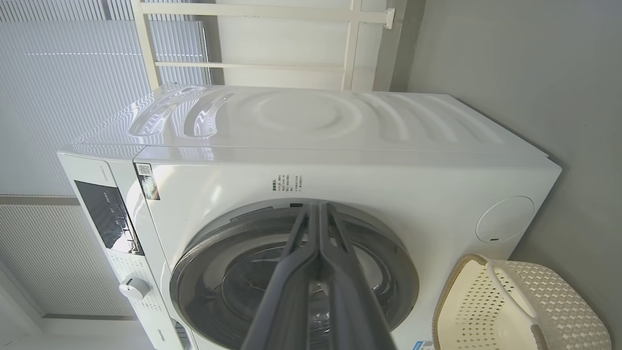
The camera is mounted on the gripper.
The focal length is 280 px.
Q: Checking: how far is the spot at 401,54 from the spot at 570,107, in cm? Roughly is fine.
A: It comes to 66cm.
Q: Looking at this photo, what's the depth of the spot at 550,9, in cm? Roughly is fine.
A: Roughly 46cm from the viewpoint.
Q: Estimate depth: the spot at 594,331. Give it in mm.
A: Around 332mm.
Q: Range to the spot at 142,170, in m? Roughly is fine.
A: Roughly 0.38m from the viewpoint.
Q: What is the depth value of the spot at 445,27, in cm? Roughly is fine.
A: I'd say 83cm.
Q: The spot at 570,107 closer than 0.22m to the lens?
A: Nope
